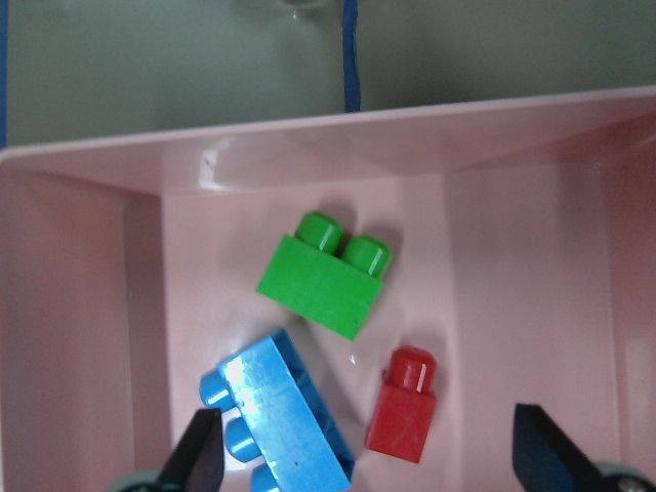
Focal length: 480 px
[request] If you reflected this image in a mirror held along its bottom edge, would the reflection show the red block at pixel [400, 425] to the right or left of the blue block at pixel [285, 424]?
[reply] Right
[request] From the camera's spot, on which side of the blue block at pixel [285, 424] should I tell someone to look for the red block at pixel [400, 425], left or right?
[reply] Right
